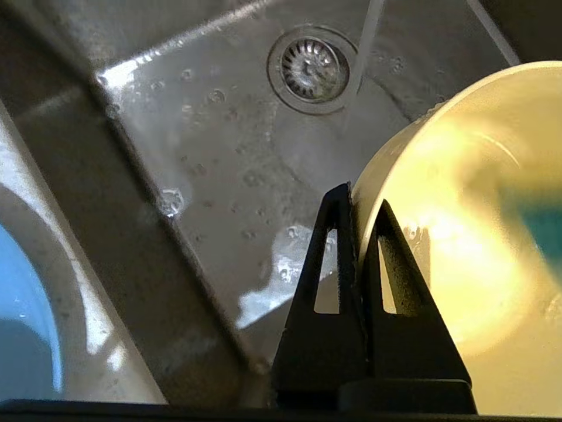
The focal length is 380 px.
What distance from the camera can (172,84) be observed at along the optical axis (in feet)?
1.460

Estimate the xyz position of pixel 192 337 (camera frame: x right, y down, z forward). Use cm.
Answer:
(-6.7, 9.8, 30.1)

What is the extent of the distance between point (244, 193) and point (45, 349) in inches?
10.36

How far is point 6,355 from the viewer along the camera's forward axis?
0.195 m

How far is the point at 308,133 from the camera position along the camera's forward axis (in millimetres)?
441

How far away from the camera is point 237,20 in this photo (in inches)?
18.08

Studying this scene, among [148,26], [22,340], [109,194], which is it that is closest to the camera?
[22,340]

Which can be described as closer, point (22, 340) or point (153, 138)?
point (22, 340)

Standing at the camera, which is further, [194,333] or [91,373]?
[194,333]

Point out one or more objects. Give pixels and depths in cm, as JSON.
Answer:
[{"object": "drain", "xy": [310, 67], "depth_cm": 45.5}]

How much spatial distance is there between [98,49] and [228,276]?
0.271 meters

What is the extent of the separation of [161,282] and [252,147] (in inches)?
7.56

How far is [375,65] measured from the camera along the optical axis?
1.495 ft

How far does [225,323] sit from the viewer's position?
0.404 metres

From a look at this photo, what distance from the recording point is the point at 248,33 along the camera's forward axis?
45.7 centimetres

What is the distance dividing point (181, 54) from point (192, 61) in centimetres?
1.4

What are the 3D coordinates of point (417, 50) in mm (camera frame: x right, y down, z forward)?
(169, -199, 459)

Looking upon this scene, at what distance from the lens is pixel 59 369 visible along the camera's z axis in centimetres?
17.6
